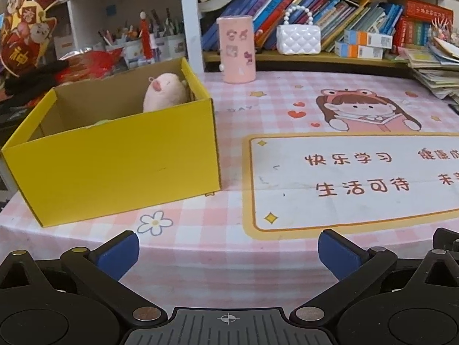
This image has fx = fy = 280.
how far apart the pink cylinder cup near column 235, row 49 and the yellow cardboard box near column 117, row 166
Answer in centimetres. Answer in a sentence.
The 3D distance between the pink cylinder cup near column 235, row 49 and the yellow cardboard box near column 117, row 166 comes to 44.7 centimetres.
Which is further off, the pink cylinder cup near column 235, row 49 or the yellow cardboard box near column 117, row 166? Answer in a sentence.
Of the pink cylinder cup near column 235, row 49 and the yellow cardboard box near column 117, row 166, the one with the larger depth is the pink cylinder cup.
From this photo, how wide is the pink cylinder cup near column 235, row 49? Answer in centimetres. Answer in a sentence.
Edge to edge, the pink cylinder cup near column 235, row 49 spans 8.5 centimetres.
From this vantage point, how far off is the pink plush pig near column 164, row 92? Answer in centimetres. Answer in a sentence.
The camera sees the pink plush pig near column 164, row 92 at a depth of 38.2 centimetres.
